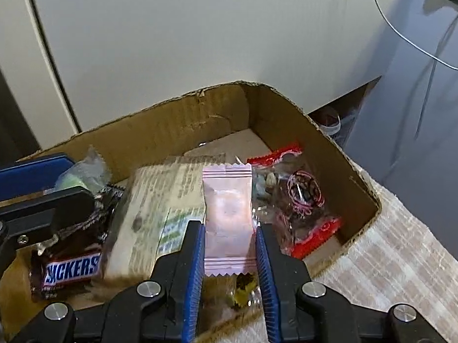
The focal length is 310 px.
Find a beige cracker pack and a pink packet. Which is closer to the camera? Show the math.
Beige cracker pack: at (151, 218), depth ≈ 19.5 cm
Pink packet: at (227, 218), depth ≈ 13.3 cm
Comparison: 13.3 < 19.5
Closer: pink packet
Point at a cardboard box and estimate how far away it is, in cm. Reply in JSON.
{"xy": [175, 120], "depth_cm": 26.3}
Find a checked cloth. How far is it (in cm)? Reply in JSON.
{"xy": [397, 287], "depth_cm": 20.7}
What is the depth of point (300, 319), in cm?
7.1
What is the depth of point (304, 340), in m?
0.065
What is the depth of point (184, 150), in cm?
28.6
